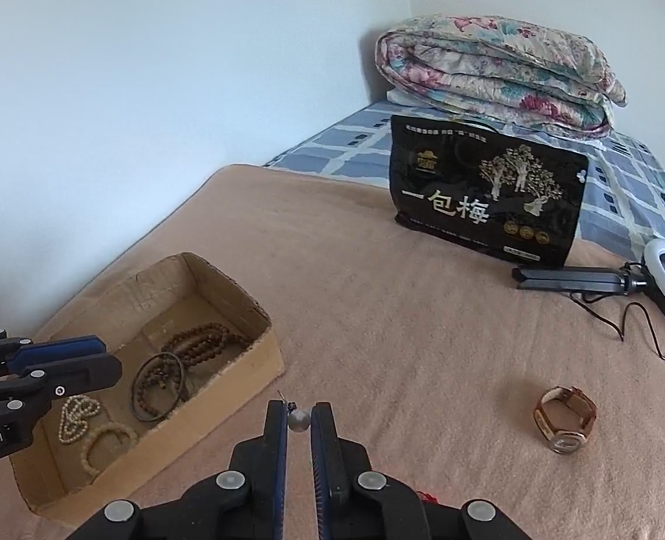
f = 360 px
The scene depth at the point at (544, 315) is 33.9 cm.
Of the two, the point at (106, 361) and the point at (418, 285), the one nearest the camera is the point at (106, 361).
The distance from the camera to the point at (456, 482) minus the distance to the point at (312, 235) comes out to -25.3 cm.
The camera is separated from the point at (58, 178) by 37.5 cm.
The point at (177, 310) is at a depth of 37.0 cm.
